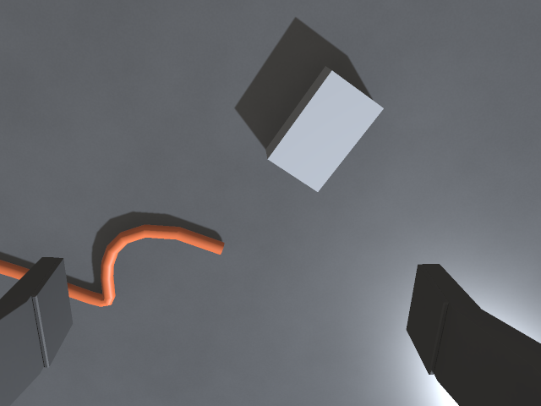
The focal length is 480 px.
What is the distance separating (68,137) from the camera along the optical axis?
7.91 inches

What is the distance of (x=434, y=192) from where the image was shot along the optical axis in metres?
0.223

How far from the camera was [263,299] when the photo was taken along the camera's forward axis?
0.239 metres

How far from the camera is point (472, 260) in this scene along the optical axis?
0.781 feet

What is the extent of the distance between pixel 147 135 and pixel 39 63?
0.052 m

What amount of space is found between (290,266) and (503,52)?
0.423ft

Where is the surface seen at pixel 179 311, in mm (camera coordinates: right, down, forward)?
(-46, 55, 238)

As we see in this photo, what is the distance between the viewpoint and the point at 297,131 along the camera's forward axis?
0.192 metres

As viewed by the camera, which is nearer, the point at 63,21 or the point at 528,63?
the point at 63,21

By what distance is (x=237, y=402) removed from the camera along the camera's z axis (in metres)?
0.263

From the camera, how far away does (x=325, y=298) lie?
24.1cm

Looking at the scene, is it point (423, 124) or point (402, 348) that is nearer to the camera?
point (423, 124)

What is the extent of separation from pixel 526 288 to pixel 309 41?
16.3 cm

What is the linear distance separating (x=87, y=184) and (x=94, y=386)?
0.117 meters

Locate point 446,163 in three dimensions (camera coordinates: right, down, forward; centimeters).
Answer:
(7.8, -1.7, 21.8)

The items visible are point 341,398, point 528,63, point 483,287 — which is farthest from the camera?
point 341,398

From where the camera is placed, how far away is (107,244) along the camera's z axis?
222mm
